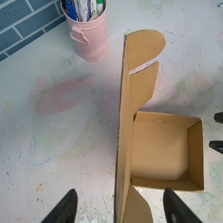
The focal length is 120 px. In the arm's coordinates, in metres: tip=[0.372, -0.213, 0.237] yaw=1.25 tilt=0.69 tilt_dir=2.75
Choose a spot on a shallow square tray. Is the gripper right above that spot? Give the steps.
Shallow square tray: pixel (160, 147)
Going straight down, the gripper lands at: (118, 194)
Gap right in the picture ≈ 0.126 m
Gap up in the picture ≈ 0.040 m
Picture right, in the arm's axes = (cos(yaw), sin(yaw)) = (cos(1.25), sin(1.25)) = (0.315, 0.949)
Picture up, in the arm's axes = (-sin(yaw), cos(yaw)) = (-0.949, 0.315)
Move = gap right × picture right + gap up × picture up = 0.126 × (0.315, 0.949) + 0.040 × (-0.949, 0.315) = (0.002, 0.132) m
Target = tip + move = (0.372, -0.213) + (0.002, 0.132) = (0.374, -0.081) m
Distance to move = √(0.002² + 0.132²) = 0.132 m
Lined up (within 0.02 m)? 0.132 ≥ 0.02, so no
